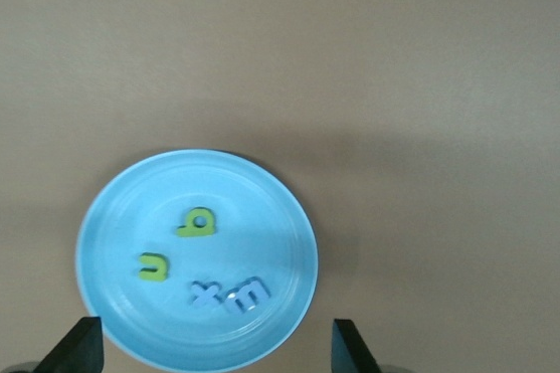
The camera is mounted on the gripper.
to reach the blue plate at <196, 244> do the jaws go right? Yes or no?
no
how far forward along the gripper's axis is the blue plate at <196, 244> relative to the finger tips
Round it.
roughly 18 centimeters
